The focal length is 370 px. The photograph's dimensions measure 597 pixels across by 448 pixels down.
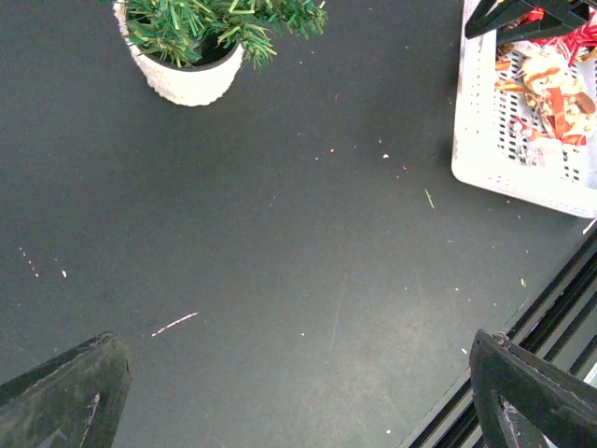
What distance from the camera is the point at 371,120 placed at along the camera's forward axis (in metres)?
0.41

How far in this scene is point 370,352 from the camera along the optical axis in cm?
35.3

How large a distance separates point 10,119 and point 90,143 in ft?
0.23

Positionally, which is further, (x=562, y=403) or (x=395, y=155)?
(x=395, y=155)

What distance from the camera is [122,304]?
315mm

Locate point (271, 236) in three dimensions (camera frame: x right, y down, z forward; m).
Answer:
(-0.027, 0.010, 0.358)

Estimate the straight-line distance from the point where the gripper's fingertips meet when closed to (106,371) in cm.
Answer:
4.7

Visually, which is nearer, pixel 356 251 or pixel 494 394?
pixel 494 394

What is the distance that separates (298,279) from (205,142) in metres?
0.16

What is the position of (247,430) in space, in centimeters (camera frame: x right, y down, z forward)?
(-4.5, 17.6, 31.4)

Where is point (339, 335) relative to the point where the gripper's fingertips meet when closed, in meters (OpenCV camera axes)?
(0.037, 0.071, 0.254)

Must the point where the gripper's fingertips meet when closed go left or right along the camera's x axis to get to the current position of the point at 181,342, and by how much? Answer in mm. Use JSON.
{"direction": "left", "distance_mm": 104}

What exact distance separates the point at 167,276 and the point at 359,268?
18.4 cm

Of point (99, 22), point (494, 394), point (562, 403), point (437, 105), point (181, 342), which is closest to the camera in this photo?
point (562, 403)

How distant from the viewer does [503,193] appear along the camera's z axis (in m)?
0.42

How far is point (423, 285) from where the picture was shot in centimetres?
38.1

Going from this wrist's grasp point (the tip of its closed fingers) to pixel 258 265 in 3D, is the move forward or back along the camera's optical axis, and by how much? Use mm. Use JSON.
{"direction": "forward", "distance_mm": 253}

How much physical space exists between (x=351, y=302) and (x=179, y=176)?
8.11 inches

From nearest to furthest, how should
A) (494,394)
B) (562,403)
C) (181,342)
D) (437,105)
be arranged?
(562,403) → (494,394) → (181,342) → (437,105)

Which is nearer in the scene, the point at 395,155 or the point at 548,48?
the point at 395,155

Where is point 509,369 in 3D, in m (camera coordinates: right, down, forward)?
(0.044, 0.030, 0.076)

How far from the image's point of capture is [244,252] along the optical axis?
348mm

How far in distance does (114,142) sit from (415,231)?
31.5 cm

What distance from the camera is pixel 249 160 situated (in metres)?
0.37

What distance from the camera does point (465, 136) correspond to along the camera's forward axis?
373 millimetres

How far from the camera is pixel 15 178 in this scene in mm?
319

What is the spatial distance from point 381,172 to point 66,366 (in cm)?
36.7
